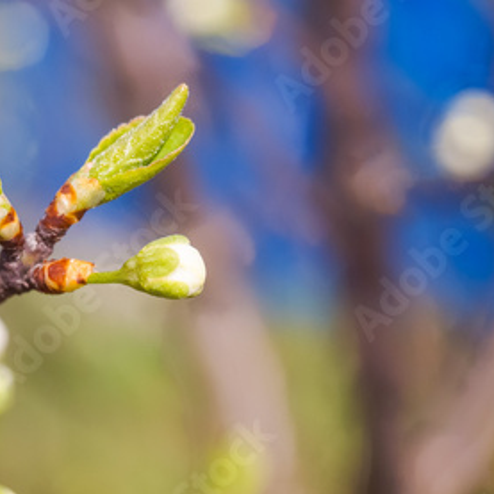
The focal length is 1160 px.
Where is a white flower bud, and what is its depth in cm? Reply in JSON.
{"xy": [161, 270], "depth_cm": 7.8}
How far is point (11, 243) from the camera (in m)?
0.079
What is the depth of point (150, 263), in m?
0.078
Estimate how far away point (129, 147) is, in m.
0.079
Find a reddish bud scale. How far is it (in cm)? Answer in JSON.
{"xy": [63, 275], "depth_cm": 7.8}
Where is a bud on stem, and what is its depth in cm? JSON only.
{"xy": [122, 163], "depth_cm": 7.8}
